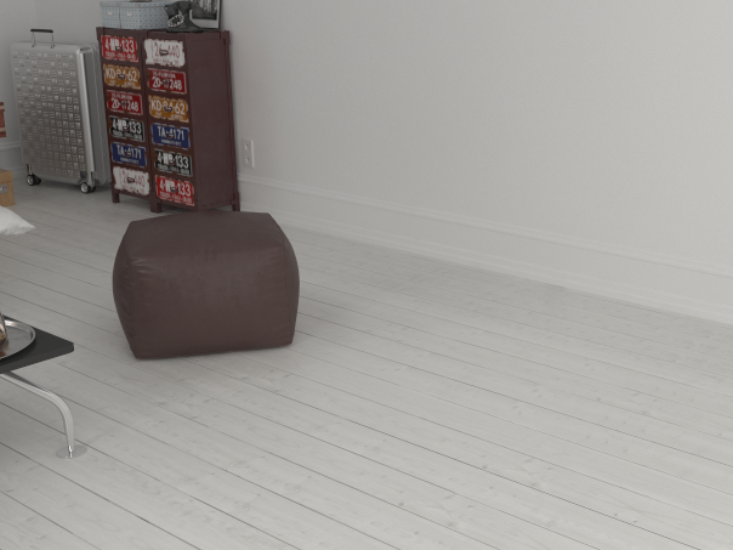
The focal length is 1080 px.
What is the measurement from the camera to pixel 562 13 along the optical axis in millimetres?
4075

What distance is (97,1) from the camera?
20.3ft

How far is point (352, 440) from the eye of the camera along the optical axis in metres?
3.02

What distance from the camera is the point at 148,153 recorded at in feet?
18.6

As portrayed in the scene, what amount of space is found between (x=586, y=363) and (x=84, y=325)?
1.83 m

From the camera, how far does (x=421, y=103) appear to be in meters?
4.67

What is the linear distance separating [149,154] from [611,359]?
9.89 ft

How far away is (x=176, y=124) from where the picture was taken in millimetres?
5451

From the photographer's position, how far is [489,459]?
287 cm

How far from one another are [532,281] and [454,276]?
0.33 meters

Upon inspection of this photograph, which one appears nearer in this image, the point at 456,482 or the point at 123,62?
the point at 456,482

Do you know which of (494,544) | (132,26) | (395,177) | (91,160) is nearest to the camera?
(494,544)

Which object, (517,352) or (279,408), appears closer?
(279,408)

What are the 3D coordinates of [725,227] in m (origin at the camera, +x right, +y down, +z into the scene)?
(1.29, -0.17, 3.79)

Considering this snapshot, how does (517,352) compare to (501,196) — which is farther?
(501,196)

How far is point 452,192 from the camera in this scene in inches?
184

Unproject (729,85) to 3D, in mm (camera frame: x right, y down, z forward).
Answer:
(1265, -661, 3662)

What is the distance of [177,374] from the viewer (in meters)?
3.54

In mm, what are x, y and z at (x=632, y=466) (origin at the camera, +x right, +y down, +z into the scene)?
(703, 507, 2797)

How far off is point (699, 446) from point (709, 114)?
1.37m

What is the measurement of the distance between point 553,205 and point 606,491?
6.00ft

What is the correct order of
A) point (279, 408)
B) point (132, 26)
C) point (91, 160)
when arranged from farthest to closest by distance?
point (91, 160), point (132, 26), point (279, 408)

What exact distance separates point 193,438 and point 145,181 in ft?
9.61
